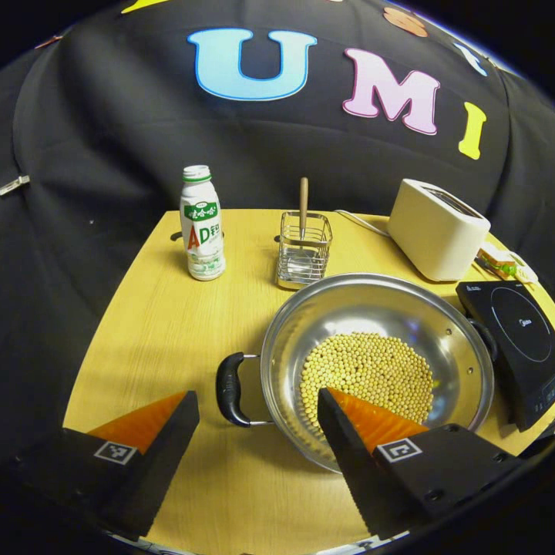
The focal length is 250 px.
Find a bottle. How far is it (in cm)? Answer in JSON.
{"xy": [202, 223], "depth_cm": 32.9}
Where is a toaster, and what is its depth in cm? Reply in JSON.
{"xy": [437, 229], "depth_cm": 35.5}
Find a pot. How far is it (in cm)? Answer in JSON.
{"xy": [375, 362], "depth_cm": 26.8}
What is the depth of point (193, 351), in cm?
28.5
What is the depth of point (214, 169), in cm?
59.0
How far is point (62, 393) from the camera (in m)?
0.512
